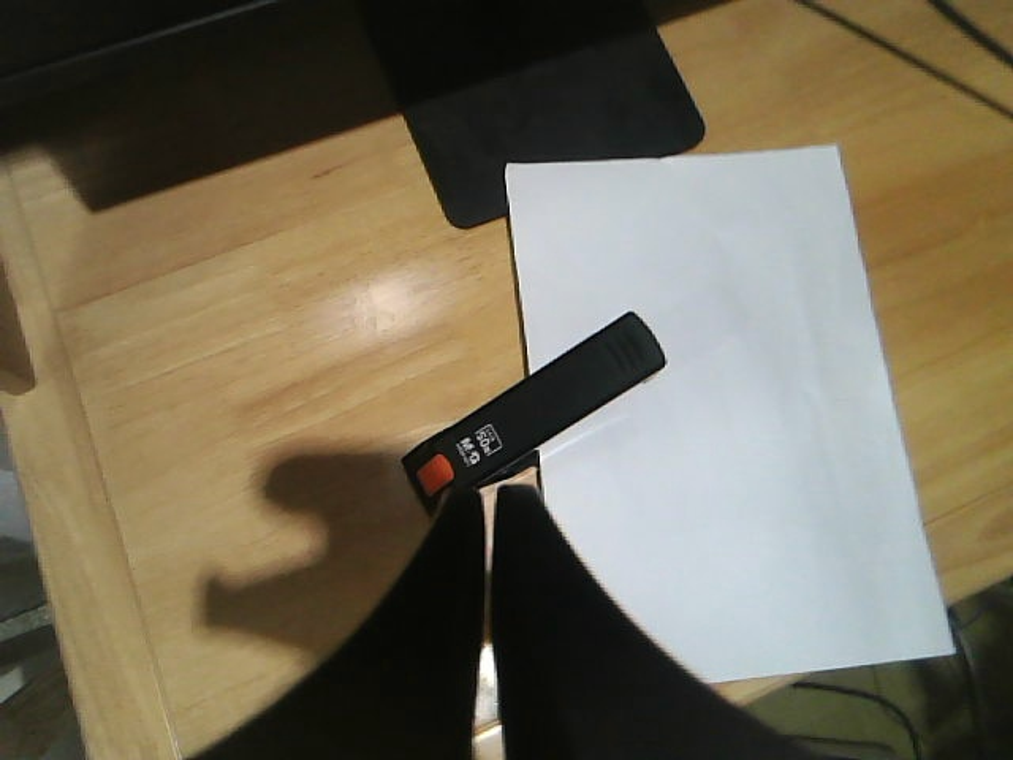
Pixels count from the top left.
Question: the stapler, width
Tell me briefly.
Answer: Close to 3.2 cm.

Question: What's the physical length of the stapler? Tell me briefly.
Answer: Approximately 14.6 cm.

